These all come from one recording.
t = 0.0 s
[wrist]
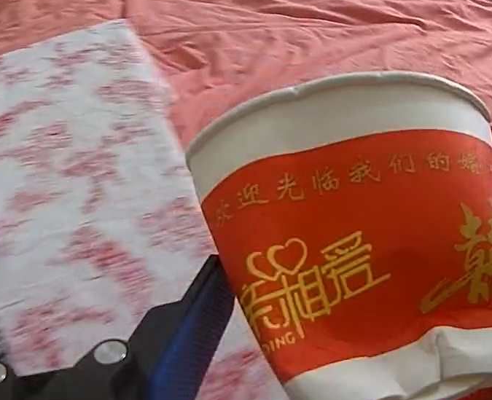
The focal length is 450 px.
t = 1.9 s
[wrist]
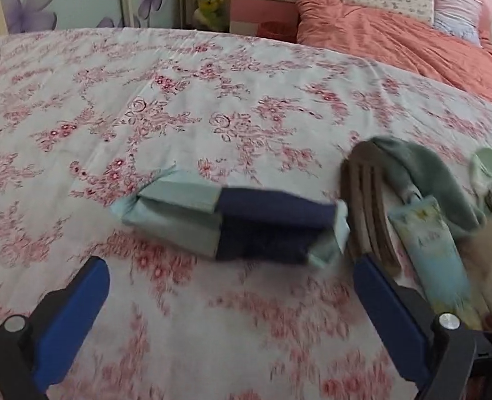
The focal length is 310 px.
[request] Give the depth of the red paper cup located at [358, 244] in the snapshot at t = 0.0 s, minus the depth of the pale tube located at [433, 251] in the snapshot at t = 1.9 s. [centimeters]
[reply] -6.3 cm
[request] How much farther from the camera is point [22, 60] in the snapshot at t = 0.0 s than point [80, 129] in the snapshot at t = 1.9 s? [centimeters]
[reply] 16.8 cm
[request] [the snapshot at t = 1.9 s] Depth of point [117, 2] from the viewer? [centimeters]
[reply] 115.6 cm
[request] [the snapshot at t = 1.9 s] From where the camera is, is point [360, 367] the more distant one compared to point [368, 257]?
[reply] yes
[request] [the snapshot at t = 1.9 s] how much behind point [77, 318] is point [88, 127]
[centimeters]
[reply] 14.5 cm
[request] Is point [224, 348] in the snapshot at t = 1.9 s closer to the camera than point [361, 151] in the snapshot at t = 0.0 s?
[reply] no
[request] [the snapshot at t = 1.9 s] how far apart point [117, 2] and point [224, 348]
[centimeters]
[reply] 156.5 cm
